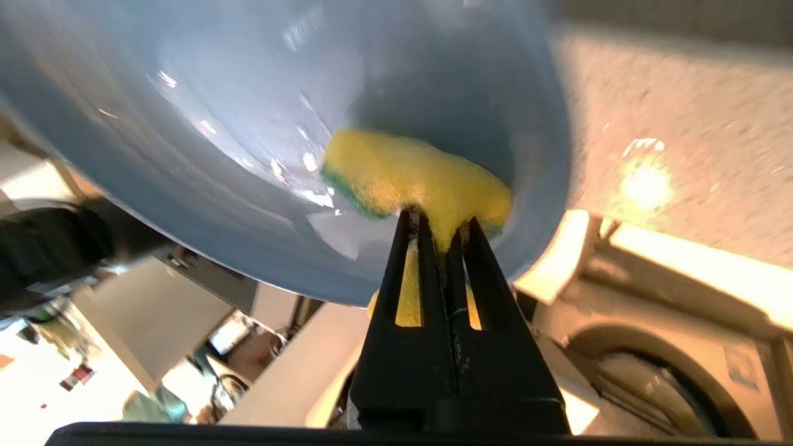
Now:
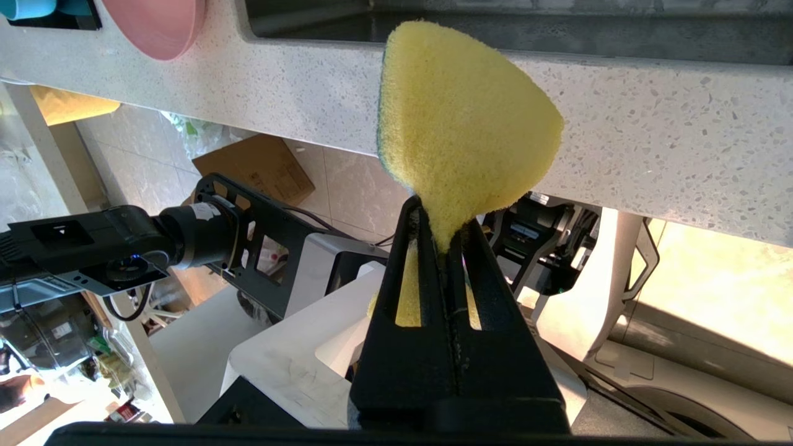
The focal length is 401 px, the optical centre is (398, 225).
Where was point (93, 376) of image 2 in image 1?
[34, 340]
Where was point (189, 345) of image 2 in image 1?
[142, 297]
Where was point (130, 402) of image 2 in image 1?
[84, 364]
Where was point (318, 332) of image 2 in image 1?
[307, 389]
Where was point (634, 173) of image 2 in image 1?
[725, 205]
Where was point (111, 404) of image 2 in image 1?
[62, 366]
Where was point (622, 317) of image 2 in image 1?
[590, 257]
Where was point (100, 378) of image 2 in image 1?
[42, 341]
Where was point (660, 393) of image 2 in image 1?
[620, 328]
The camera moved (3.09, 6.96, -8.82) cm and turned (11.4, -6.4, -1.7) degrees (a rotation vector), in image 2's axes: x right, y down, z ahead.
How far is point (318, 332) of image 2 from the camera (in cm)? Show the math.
In image 1: (307, 389)
Lens distortion: small
With the camera's turn undone = (307, 389) rotated by (-11.4, 6.4, 1.7) degrees = (340, 485)
Shift in y = 485 - 332 = 153 px
Pixels from centre = 485 - 225 = 260 px
Depth = (focal length * move down - pixels from centre * move ahead) / shift = (401 * 6.96 - 260 * (-8.82)) / 153 = (2790.96 - (-2293.2)) / 153 = 5084.16 / 153 = 33.2 cm
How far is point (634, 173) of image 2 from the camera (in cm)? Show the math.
In image 1: (725, 205)
Lens distortion: small
With the camera's turn undone = (725, 205) rotated by (-11.4, 6.4, 1.7) degrees = (812, 299)
Shift in x = 812 - 634 = 178 px
Pixels from centre = 812 - 398 = 414 px
Depth = (focal length * move right - pixels from centre * move ahead) / shift = (401 * 3.09 - 414 * (-8.82)) / 178 = (1239.09 - (-3651.48)) / 178 = 4890.57 / 178 = 27.5 cm
